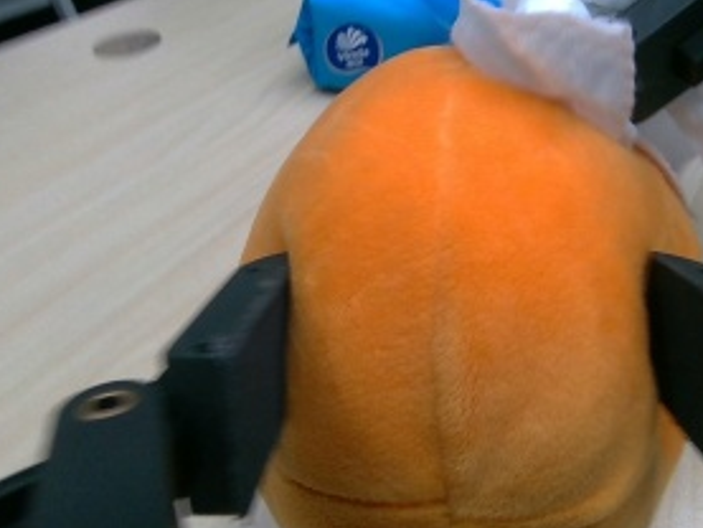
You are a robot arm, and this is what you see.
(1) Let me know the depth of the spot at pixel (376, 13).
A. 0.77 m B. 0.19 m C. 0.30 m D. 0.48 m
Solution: C
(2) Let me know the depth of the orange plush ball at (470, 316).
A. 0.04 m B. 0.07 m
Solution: B
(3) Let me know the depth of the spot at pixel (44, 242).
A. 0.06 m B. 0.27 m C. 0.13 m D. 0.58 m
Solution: B
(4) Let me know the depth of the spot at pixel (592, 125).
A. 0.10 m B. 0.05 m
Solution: A
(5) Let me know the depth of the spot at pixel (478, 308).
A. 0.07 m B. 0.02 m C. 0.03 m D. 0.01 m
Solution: A
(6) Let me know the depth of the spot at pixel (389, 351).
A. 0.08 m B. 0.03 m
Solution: A
